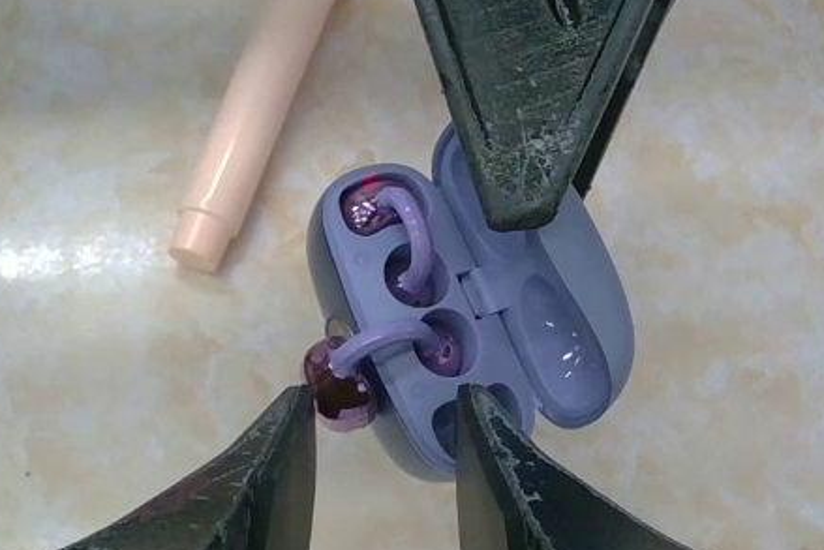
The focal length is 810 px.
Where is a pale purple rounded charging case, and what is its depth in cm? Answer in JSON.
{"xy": [532, 301], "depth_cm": 14.7}
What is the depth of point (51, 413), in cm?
36.9
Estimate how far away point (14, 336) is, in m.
0.377
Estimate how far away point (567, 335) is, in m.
0.144
